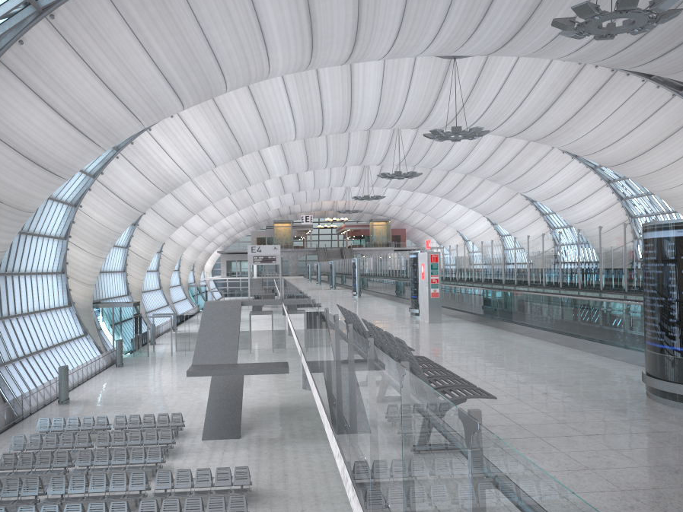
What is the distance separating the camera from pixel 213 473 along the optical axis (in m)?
21.3

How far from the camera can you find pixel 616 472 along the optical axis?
4.74 metres

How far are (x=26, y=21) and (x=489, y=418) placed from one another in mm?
22139

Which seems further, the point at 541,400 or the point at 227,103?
the point at 227,103

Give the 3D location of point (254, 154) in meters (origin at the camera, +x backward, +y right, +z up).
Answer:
(-61.31, -7.89, 9.20)

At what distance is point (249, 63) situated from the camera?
29051 mm

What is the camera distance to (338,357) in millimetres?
5446

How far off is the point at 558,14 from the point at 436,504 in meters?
30.6

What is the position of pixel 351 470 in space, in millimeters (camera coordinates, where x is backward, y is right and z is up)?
(-4686, 68, -1492)

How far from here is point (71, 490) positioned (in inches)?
719

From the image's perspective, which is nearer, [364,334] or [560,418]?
[560,418]

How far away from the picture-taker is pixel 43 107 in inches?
998

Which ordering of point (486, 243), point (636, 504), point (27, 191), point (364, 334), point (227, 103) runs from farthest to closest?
point (227, 103) → point (27, 191) → point (486, 243) → point (364, 334) → point (636, 504)

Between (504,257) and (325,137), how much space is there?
4350cm

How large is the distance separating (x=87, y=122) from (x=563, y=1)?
20206 mm

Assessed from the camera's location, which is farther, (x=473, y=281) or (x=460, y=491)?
(x=473, y=281)

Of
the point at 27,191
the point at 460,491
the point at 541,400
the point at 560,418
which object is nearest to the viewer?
the point at 460,491

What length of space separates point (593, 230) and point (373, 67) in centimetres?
3013

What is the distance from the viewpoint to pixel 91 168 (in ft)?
132

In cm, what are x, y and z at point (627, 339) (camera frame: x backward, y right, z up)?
(-1003, 423, -124)

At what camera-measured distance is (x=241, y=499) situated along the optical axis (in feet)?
54.8

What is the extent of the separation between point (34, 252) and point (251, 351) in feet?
63.2

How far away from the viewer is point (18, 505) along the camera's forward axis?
18.6 m
